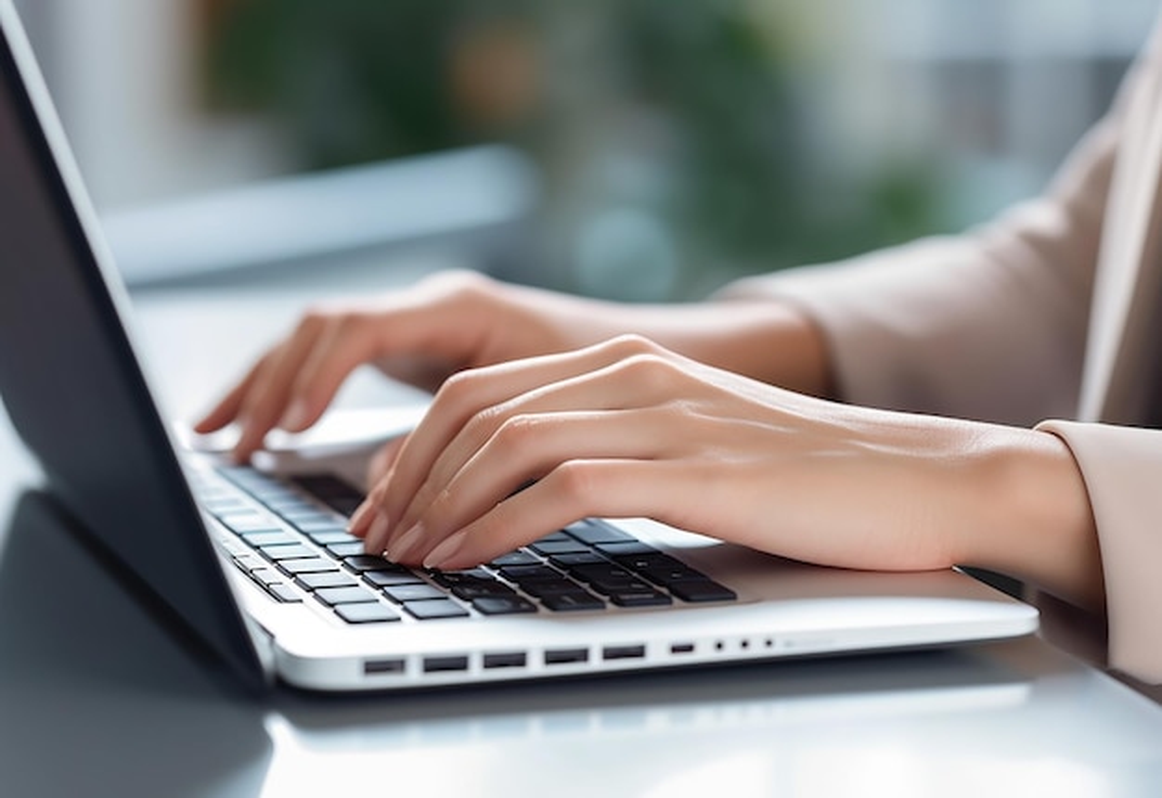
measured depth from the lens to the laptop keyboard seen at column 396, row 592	0.69 meters
